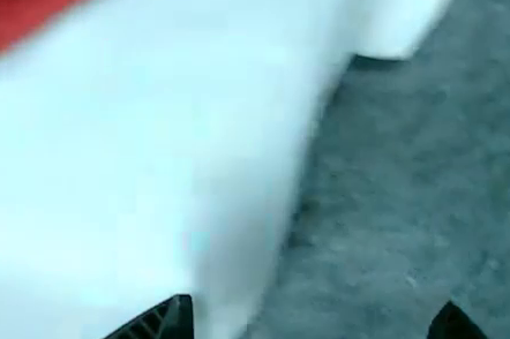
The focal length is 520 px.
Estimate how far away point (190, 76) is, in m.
0.146
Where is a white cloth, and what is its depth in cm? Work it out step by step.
Position in the image: (109, 171)
Edges: (66, 12), (247, 322)
Apparent size = √((247 - 66)² + (322 - 12)²) = 359 px
Physical size ≈ 11.6 cm
Depth = focal length × physical size / apparent size = 520 × 11.6 / 359 = 16.8 cm
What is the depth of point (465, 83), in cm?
15.3
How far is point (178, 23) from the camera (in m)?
0.140
